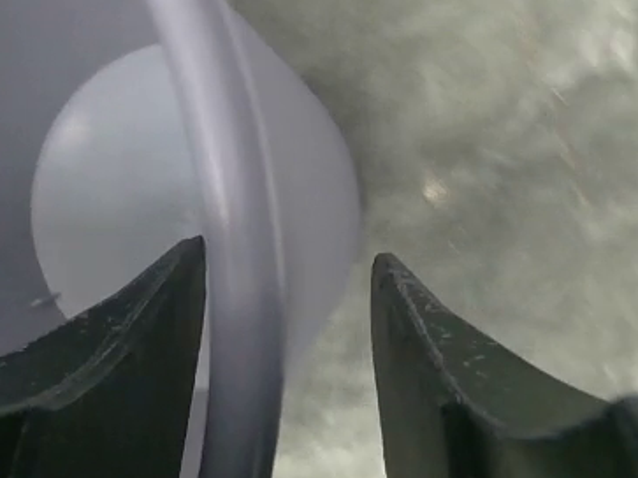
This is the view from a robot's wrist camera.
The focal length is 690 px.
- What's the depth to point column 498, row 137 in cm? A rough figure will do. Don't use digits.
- thirty-five centimetres
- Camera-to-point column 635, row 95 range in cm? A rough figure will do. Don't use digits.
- thirty-four centimetres
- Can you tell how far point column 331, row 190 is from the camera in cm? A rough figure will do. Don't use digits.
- thirty-six centimetres
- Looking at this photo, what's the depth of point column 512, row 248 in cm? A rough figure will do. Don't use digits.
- thirty-five centimetres
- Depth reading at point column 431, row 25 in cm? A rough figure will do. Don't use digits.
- thirty-five centimetres
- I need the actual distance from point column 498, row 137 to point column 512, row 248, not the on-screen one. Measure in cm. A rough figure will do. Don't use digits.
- six centimetres
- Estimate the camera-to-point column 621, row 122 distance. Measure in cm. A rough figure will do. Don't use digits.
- thirty-four centimetres
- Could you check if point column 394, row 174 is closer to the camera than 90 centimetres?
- yep
